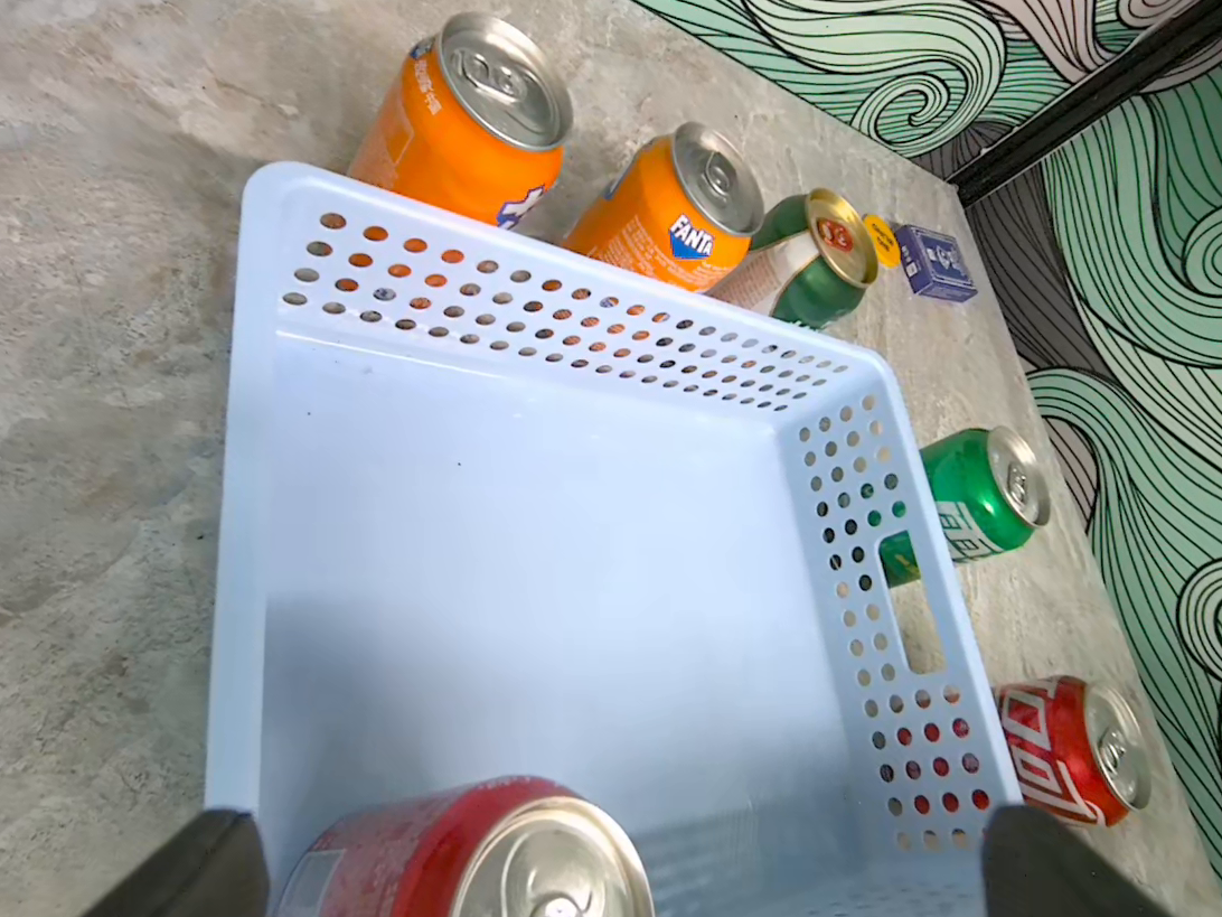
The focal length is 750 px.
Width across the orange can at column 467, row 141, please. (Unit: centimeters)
~6.2cm.
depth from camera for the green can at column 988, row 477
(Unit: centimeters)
~38.9cm.
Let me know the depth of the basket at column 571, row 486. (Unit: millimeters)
~357mm.
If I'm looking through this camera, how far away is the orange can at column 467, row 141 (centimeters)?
~25.9cm.
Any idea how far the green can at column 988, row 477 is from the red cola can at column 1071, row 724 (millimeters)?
~114mm.
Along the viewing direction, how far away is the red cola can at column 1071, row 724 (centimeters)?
~35.1cm.
